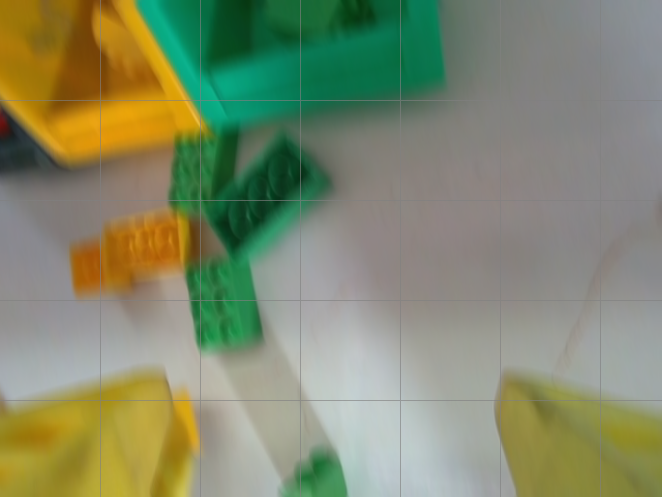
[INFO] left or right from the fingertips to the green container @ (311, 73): left
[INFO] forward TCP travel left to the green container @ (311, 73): 13 cm
